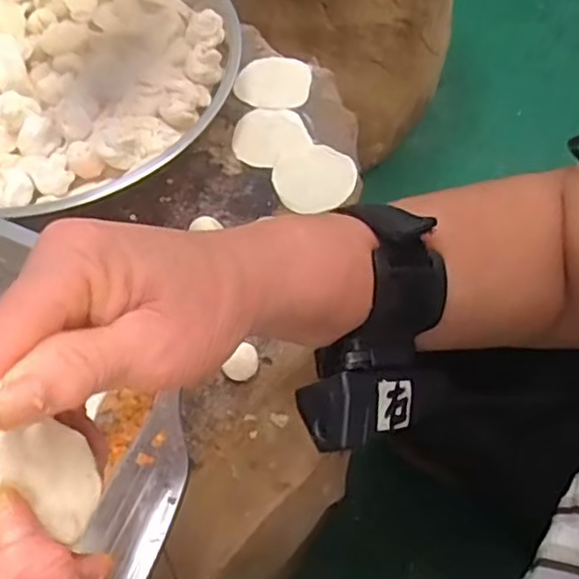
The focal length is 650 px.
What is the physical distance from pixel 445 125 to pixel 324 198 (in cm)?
68.9

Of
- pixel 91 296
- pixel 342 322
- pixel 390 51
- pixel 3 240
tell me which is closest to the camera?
pixel 91 296

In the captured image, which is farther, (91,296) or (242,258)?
(242,258)

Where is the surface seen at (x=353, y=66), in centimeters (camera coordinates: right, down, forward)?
(7.7, -26.9, 77.0)

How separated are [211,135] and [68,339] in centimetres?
29.3

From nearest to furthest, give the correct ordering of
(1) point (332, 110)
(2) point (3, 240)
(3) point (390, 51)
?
(2) point (3, 240) < (1) point (332, 110) < (3) point (390, 51)

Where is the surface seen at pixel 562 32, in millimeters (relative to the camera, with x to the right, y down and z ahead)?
(480, -451, 1125)

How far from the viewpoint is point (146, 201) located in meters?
0.428

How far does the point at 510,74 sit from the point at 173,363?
100.2cm

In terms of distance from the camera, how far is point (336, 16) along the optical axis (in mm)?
688

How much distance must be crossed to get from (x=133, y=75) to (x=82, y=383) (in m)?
0.305

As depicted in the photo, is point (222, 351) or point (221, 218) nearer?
point (222, 351)

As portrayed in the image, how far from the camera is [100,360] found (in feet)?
0.631

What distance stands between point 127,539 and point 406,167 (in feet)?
2.758

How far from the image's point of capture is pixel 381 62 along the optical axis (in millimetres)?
781

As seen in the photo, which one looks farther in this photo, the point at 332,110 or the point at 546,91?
the point at 546,91

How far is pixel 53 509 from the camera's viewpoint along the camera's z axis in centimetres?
20.4

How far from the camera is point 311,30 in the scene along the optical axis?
71.1 centimetres

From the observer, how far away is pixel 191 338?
0.685 ft

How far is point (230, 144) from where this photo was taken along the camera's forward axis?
0.452 metres

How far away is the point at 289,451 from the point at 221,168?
0.198 m

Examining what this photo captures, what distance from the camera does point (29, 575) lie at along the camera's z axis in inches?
6.90

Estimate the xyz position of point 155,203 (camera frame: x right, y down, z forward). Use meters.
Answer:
(-0.089, -0.057, 0.428)
